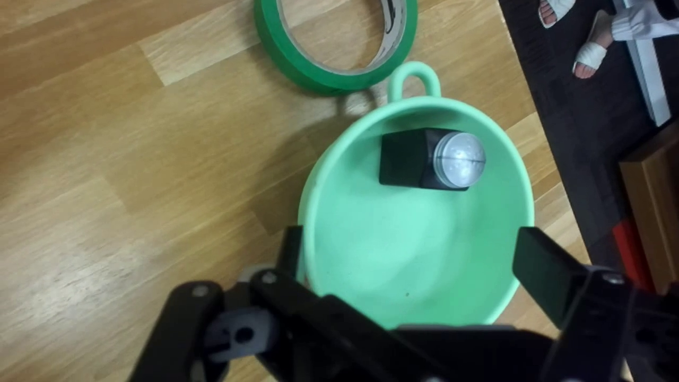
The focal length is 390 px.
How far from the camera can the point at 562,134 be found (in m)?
1.346

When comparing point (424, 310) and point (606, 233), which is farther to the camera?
point (606, 233)

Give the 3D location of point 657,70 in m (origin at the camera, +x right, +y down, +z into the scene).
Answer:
(1.194, -0.460, 1.462)

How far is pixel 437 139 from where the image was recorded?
0.697 feet

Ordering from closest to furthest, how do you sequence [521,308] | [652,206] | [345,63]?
[345,63]
[521,308]
[652,206]

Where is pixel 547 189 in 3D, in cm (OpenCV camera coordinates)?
(17.4, -0.3, 32.5)

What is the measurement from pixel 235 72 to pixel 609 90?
5.226ft

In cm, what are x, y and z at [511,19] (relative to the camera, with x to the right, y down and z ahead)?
(54.2, -54.6, 122.9)

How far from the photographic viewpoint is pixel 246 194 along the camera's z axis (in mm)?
237

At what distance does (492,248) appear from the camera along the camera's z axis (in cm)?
27.3

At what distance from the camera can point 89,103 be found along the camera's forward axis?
206mm

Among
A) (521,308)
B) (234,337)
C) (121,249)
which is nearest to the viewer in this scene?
(234,337)

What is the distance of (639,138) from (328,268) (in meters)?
1.696

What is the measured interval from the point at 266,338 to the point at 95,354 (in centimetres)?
15.9

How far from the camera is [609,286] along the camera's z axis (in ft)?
0.365

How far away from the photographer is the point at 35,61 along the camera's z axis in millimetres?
196

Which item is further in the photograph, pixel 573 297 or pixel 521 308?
pixel 521 308

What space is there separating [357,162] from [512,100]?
0.143 metres

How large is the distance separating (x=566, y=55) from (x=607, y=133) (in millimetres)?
340

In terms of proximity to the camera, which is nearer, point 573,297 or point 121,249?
point 573,297

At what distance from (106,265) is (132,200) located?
0.038 m

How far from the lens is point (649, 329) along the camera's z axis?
11.2cm

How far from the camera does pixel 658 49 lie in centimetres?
148.4
